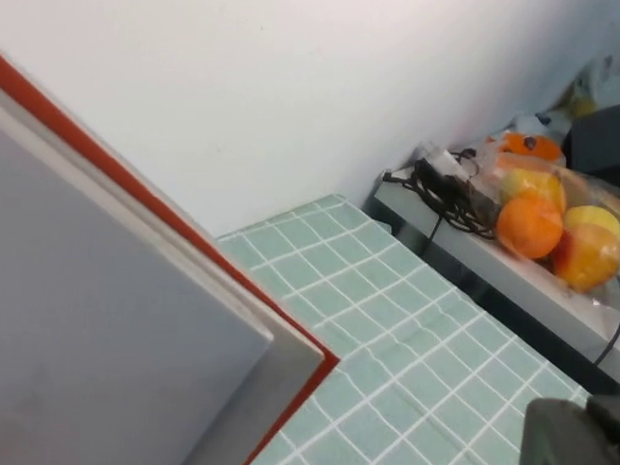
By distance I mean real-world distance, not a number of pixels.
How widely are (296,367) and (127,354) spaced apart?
0.129ft

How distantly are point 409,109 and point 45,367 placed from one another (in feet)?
2.438

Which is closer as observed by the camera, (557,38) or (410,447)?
(410,447)

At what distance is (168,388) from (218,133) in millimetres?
439

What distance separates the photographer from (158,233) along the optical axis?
164 mm

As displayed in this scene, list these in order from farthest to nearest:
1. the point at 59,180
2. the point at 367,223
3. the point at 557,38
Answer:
the point at 557,38 → the point at 367,223 → the point at 59,180

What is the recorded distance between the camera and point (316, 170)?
2.565 feet

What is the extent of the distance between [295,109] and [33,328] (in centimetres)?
51.5

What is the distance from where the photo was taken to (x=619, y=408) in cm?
10.9

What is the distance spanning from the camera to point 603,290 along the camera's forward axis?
0.881m

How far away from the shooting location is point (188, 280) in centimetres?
16.3

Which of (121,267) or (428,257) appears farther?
(428,257)

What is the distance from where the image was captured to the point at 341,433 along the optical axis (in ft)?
1.876

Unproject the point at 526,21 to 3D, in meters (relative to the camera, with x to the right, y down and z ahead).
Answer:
(0.284, -0.277, 1.002)

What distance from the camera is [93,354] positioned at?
17.1 cm

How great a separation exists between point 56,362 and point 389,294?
592 mm

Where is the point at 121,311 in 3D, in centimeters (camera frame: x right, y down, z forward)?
(-4.2, 1.8, 16.7)

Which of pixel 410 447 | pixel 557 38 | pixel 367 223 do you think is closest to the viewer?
pixel 410 447

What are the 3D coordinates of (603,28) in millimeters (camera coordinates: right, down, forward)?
(521, -361, 1359)

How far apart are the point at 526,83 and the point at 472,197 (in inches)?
14.28

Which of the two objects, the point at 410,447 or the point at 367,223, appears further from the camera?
the point at 367,223

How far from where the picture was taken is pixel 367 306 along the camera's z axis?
2.353 feet

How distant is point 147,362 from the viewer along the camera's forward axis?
170 millimetres
